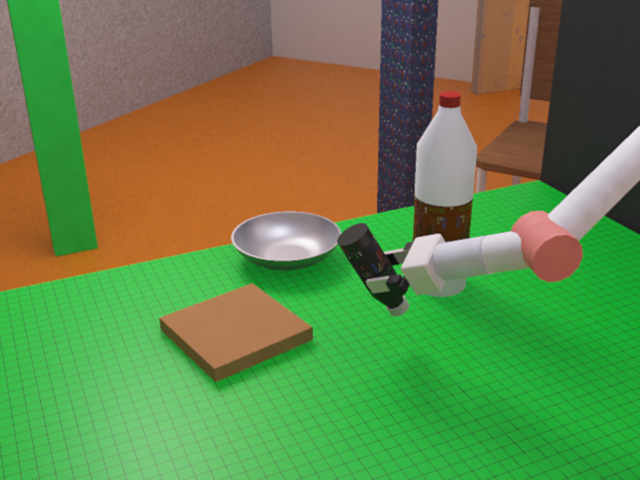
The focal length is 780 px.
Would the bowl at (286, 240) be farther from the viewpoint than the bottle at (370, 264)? yes
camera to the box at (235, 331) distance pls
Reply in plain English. The camera sees the box at (235, 331) at a depth of 1104 millimetres.
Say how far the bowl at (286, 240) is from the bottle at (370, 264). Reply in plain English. The segment joining the bowl at (286, 240) and the bottle at (370, 264) has a length of 383 millimetres.
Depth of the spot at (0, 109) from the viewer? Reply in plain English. The z-distance from the camera to the spot at (0, 109) is 3470 millimetres.
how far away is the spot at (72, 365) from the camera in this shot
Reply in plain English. From the lens, the spot at (72, 365) is about 1075 millimetres away.
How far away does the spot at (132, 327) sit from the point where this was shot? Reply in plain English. The z-distance from the camera to the spot at (132, 327) is 1158 millimetres.
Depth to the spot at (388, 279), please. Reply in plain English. The spot at (388, 279) appears at a camera distance of 1013 millimetres.
